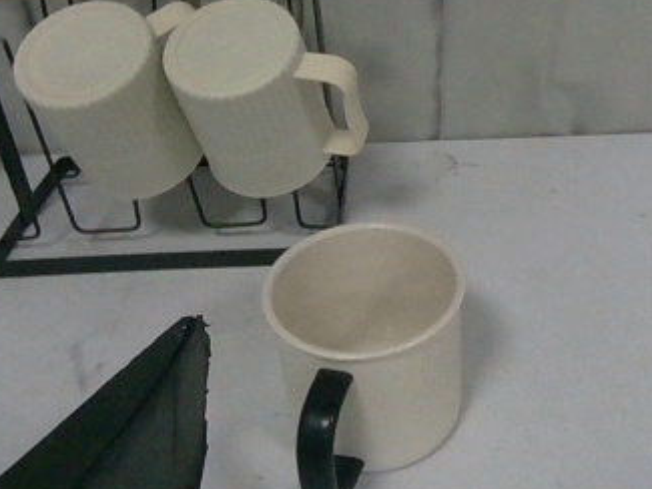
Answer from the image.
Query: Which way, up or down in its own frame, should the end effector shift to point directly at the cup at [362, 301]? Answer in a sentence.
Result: For pointing at the cup at [362, 301], the required vertical shift in the end effector's frame is down.
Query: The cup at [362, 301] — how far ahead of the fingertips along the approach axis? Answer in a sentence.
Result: Along the tool axis, the cup at [362, 301] sits beyond the tool tip by 10.0 in.
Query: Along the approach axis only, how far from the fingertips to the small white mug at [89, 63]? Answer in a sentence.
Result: In the gripper's forward direction, the gap from the tips to the small white mug at [89, 63] measures 12.2 in.
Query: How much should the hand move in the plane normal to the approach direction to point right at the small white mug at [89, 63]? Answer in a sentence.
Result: To line the gripper up with the small white mug at [89, 63] in its own frame, it should move 7.6 in to the left and 4.1 in down.
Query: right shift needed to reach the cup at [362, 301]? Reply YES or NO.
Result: NO
